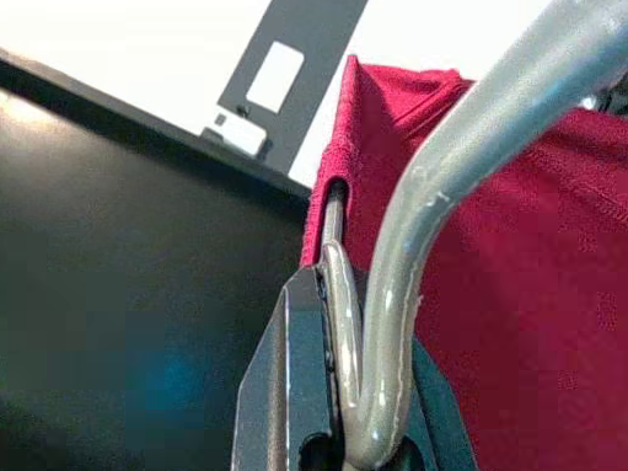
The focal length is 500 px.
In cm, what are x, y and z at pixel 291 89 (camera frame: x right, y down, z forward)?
(-4.6, -28.7, 95.9)

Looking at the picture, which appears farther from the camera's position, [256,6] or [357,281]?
[256,6]

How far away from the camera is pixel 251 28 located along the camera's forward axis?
3.137 feet

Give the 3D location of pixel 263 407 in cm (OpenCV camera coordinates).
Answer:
(-0.7, 2.4, 7.0)

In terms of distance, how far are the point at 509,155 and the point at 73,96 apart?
0.85 metres

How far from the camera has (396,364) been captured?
0.212 feet

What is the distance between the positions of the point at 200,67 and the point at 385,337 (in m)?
0.96

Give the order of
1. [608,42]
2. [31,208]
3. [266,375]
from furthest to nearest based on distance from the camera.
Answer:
[31,208] > [266,375] > [608,42]

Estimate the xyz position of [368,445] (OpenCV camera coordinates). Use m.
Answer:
(0.007, 0.026, 0.065)

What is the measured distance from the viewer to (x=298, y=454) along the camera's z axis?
63mm

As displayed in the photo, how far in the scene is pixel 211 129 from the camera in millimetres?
910

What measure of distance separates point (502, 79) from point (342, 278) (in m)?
0.04

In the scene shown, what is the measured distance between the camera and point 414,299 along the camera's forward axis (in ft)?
0.20

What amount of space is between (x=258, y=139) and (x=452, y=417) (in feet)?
2.89

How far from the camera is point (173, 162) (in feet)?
2.77

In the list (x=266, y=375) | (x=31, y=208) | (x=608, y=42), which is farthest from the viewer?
(x=31, y=208)

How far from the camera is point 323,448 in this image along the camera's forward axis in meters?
0.07

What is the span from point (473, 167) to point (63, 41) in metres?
1.04

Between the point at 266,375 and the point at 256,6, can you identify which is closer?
the point at 266,375

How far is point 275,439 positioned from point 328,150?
0.209 feet

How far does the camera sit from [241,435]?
0.223 feet

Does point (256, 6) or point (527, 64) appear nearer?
point (527, 64)

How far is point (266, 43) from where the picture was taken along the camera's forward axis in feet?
3.14
